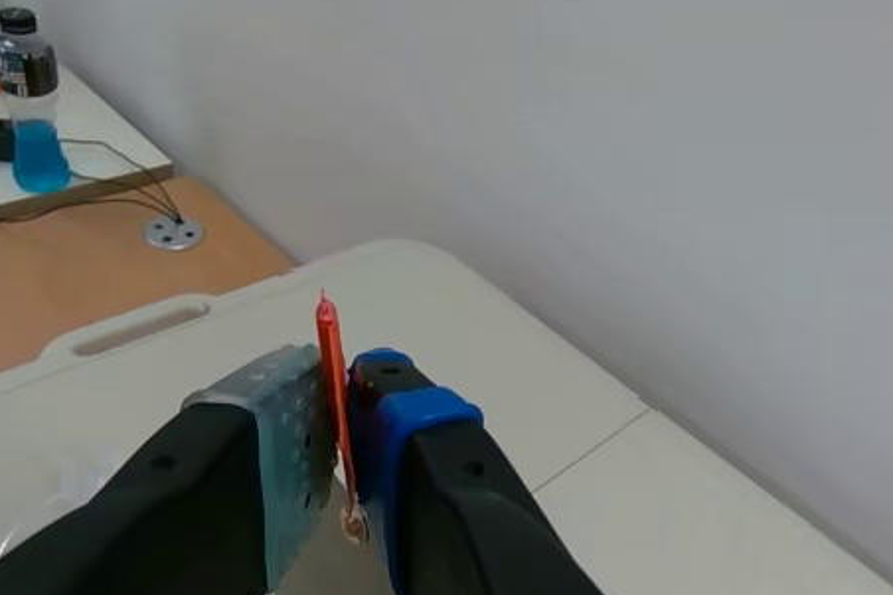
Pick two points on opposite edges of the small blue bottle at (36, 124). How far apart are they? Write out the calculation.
Real size ≈ 22.3 cm
Opposite edges: (14, 9), (49, 190)
Size in pixels = √((49 - 14)² + (190 - 9)²) = 184 px
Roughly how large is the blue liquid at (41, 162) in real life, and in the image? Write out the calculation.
Real size ≈ 9.1 cm
Opposite edges: (41, 121), (41, 192)
Size in pixels = 192 - 121 = 71 px
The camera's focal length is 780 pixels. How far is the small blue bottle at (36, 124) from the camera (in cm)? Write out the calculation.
Depth = focal length · real size / size in pixels = 780 · 22.3 / 184 = 94.5 cm
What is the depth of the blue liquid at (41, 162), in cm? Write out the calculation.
Depth = focal length · real size / size in pixels = 780 · 9.1 / 71 = 100.0 cm
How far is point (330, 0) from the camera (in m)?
0.780
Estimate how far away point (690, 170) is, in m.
0.580
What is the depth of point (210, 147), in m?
1.061
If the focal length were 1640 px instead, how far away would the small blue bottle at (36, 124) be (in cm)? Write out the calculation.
Depth = focal length · real size / size in pixels = 1640 · 22.3 / 184 = 198.8 cm
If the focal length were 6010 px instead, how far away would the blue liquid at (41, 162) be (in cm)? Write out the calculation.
Depth = focal length · real size / size in pixels = 6010 · 9.1 / 71 = 770.3 cm
